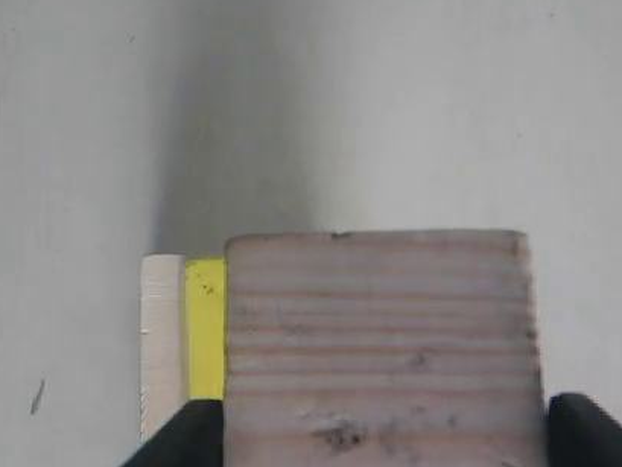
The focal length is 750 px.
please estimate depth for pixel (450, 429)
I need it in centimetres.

11.3cm

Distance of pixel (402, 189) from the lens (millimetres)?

363mm

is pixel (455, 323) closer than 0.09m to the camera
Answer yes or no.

no

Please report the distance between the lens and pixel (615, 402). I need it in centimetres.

36.5cm

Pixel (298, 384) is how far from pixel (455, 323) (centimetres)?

2.6cm

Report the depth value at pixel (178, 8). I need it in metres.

0.365m

